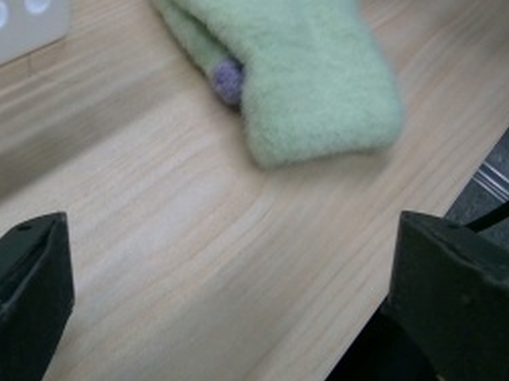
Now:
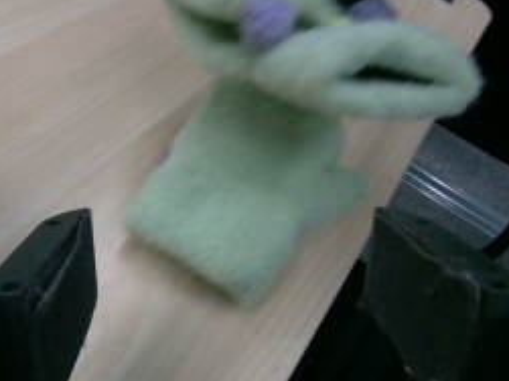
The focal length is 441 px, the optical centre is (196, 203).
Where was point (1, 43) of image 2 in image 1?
out of view
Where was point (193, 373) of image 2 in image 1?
[322, 233]
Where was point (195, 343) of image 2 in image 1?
[323, 207]
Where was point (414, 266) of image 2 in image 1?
on the gripper
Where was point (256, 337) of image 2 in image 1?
[383, 213]
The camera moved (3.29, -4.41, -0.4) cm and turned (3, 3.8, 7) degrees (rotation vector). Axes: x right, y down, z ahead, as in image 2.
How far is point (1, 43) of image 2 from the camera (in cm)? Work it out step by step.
In image 1: out of view, so can't triangulate
Depth by eye: about 21.7 cm
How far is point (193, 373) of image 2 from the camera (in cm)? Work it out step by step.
In image 1: (322, 233)
Lens distortion: small
Without the rotation = (322, 233) rotated by (-3, -3.8, -7) degrees = (295, 242)
Disparity in y = 242 - 373 = -131 px
Pixels from centre = 242 - 203 = 39 px
Depth = (focal length * move down - pixels from centre * move ahead) / disparity = (441 * (-4.41) - 39 * (-0.4)) / (-131) = (-1944.81 - (-15.6)) / (-131) = -1929.21 / (-131) = 14.7 cm
